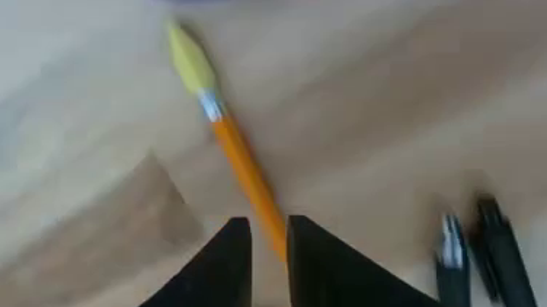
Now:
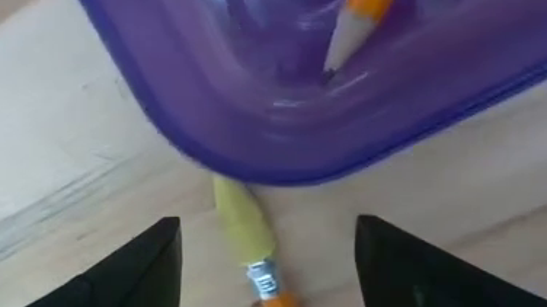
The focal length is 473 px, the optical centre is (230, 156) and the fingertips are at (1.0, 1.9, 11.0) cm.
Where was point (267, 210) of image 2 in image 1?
[208, 53]
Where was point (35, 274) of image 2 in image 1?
[49, 127]
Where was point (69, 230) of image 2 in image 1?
[72, 87]
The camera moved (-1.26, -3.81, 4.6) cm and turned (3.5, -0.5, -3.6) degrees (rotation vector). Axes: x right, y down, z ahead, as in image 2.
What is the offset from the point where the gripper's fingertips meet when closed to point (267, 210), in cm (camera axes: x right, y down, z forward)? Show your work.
Match in image 1: (208, 53)
Lens distortion: small
Corrected for the turn = (208, 53) rotated by (-3.5, 0.5, 3.6) degrees = (218, 82)
Shift in y = 82 - 210 = -128 px
Pixels from centre = 82 - 156 = -74 px
Depth = (focal length * move down - pixels from centre * move ahead) / shift = (473 * (-3.81) - (-74) * 4.6) / (-128) = (-1802.13 - (-340.4)) / (-128) = -1461.73 / (-128) = 11.4 cm
Right of the camera = (x - centre x) * depth / focal length = (267 - 230) * 11.4 / 473 = 0.9 cm
Down from the camera = (y - centre y) * depth / focal length = (210 - 156) * 11.4 / 473 = 1.3 cm
Offset = (right, down, depth) - fingertips = (0.9, 1.3, 11.4) - (1.0, 1.9, 11.0) = (-0.1, -0.6, 0.4) cm
Between the fingers? maybe
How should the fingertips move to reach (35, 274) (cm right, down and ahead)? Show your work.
Match in image 1: (49, 127)
Lens distortion: small
Corrected for the turn = (49, 127) rotated by (-3.5, 0.5, 3.6) degrees = (55, 145)
Shift in y = 145 - 274 = -129 px
Pixels from centre = 145 - 156 = -11 px
Depth = (focal length * move down - pixels from centre * move ahead) / shift = (473 * (-3.81) - (-11) * 4.6) / (-129) = (-1802.13 - (-50.6)) / (-129) = -1751.53 / (-129) = 13.6 cm
Right of the camera = (x - centre x) * depth / focal length = (35 - 230) * 13.6 / 473 = -5.6 cm
Down from the camera = (y - centre y) * depth / focal length = (274 - 156) * 13.6 / 473 = 3.4 cm
Offset = (right, down, depth) - fingertips = (-5.6, 3.4, 13.6) - (1.0, 1.9, 11.0) = (-6.6, 1.5, 2.6) cm
Between the fingers? no
